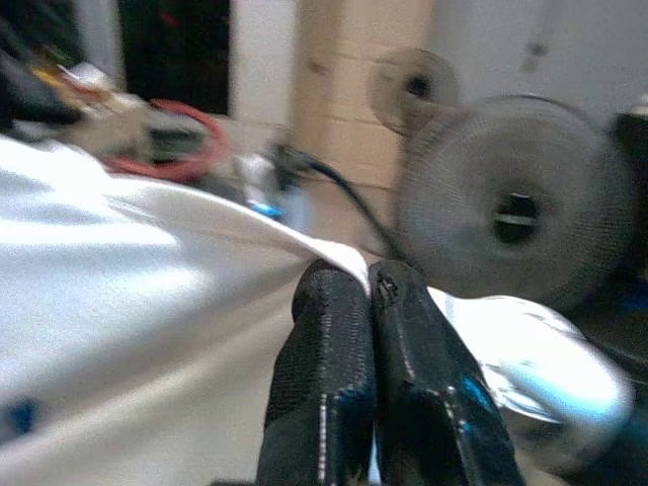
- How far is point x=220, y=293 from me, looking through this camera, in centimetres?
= 9.6
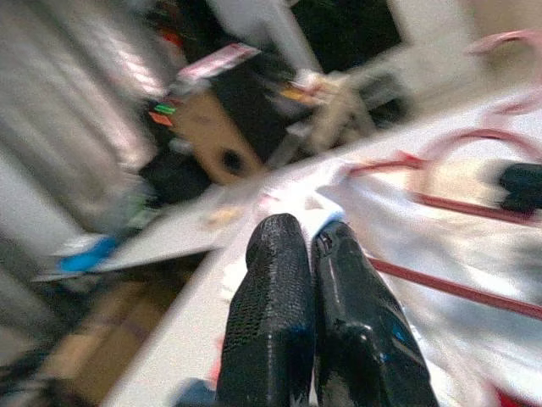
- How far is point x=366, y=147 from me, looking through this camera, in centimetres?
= 88.1
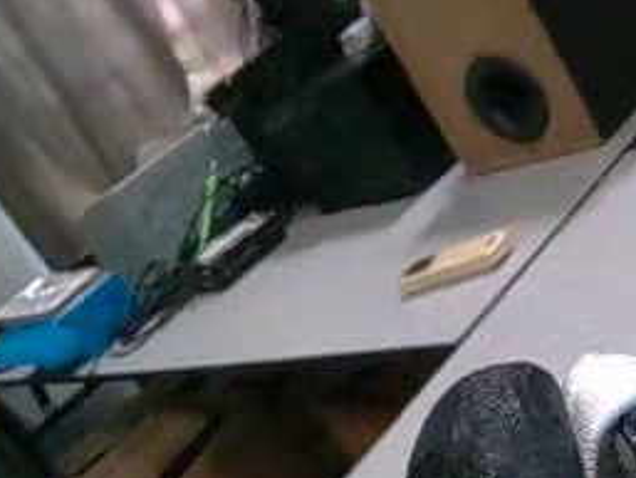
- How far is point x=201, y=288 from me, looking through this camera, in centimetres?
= 139.8
